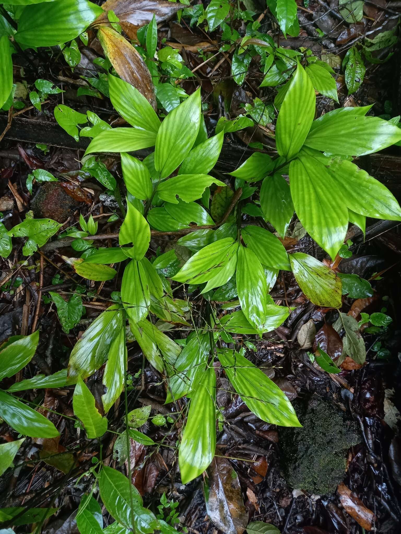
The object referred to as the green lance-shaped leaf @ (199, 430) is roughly 6 in long.
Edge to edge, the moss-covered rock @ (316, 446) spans 5 in.
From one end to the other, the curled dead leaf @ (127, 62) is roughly 6 in.
